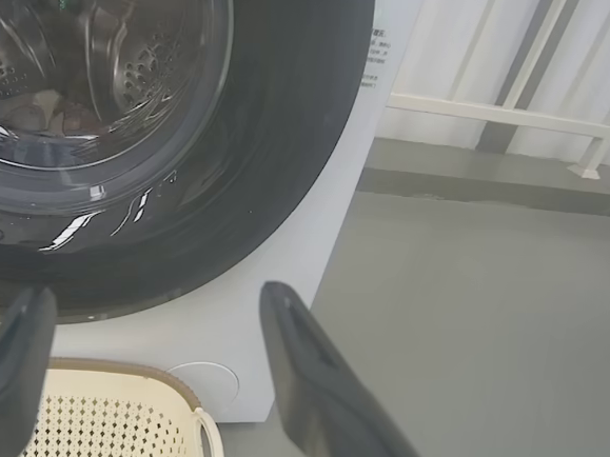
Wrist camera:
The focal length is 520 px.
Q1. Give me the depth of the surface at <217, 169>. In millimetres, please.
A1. about 393 mm

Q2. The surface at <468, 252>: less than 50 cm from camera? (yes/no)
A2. no

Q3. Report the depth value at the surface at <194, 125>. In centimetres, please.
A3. about 39.7 cm

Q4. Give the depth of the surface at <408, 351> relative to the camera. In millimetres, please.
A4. about 869 mm

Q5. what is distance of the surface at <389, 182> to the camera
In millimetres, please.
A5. about 1431 mm

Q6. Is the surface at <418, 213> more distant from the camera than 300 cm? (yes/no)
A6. no

